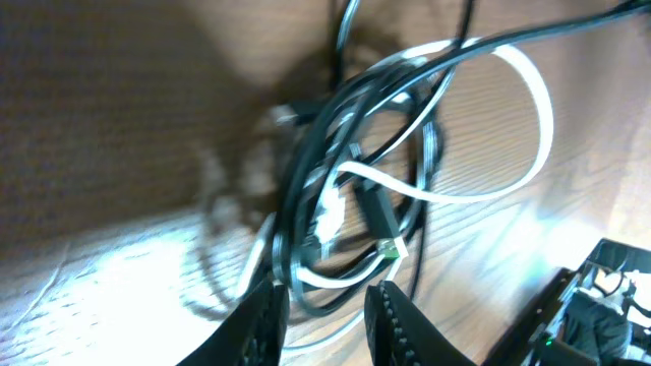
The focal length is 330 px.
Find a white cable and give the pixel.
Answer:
[550, 121]

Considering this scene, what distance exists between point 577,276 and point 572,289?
0.040m

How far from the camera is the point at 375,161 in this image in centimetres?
16.0

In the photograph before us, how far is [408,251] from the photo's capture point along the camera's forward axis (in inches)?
8.22

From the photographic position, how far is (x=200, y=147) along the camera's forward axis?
0.348 feet

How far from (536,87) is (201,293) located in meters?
0.302

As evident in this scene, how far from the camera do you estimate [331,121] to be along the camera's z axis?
121 millimetres

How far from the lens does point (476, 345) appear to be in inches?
14.05

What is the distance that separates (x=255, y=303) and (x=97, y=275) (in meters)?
0.053

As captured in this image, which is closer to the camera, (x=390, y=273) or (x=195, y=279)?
(x=195, y=279)

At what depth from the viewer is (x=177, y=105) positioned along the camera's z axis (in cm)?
9.8

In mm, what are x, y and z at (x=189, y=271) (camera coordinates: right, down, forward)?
(-48, 31, 114)

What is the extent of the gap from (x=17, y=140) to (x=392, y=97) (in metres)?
0.113

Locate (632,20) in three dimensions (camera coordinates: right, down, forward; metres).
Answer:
(0.409, -0.219, 0.441)

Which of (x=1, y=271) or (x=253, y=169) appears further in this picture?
(x=253, y=169)

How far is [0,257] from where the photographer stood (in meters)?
0.081

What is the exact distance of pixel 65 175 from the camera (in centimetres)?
8.5

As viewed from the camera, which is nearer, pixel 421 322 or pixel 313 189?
pixel 421 322
